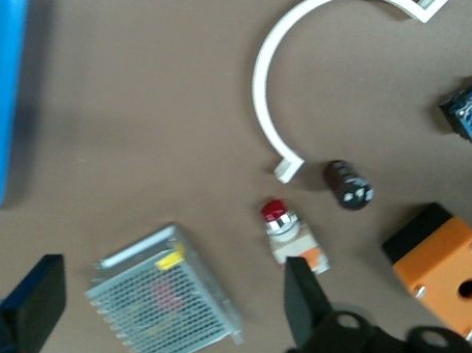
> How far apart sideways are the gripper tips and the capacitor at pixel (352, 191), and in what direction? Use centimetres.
right 14 centimetres
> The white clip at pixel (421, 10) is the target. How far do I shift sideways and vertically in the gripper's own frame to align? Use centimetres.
right 18 centimetres, up 14 centimetres
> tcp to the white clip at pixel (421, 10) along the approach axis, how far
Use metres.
0.16 metres
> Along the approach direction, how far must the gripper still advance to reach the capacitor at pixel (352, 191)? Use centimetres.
17 centimetres
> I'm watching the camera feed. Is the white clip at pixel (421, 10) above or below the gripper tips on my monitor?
above
